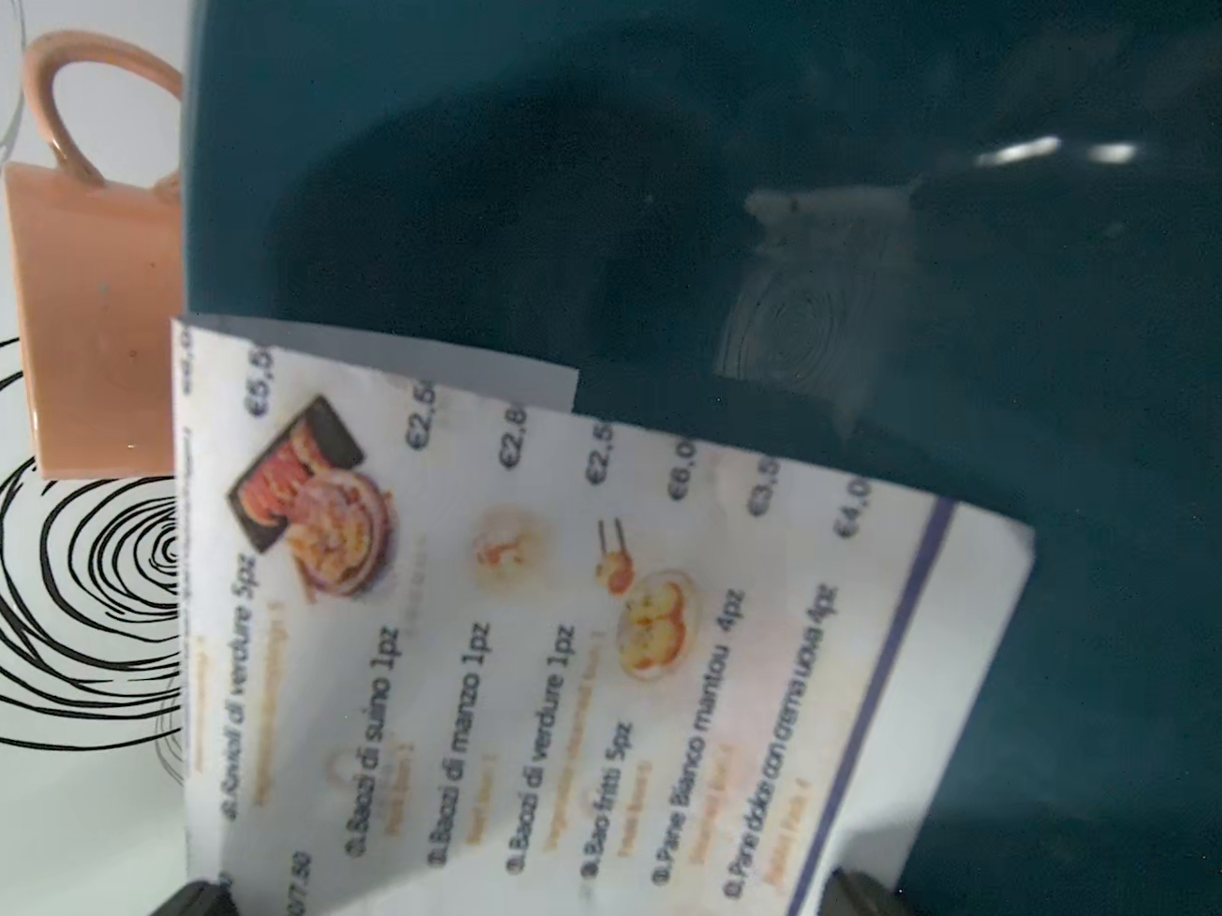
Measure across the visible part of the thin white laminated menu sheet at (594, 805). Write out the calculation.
True size ≈ 9.9 cm
Edges: (186, 713), (894, 873)
Size in pixels = sqrt((894 - 186)^2 + (873 - 713)^2) = 726 px
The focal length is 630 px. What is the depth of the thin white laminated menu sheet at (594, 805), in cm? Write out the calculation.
Depth = focal length * true size / size in pixels = 630 * 9.9 / 726 = 8.6 cm
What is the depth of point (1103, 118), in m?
0.062
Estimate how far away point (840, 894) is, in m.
0.090
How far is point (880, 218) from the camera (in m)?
0.079
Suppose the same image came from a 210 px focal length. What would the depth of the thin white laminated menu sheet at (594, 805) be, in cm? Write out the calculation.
Depth = focal length * true size / size in pixels = 210 * 9.9 / 726 = 2.9 cm
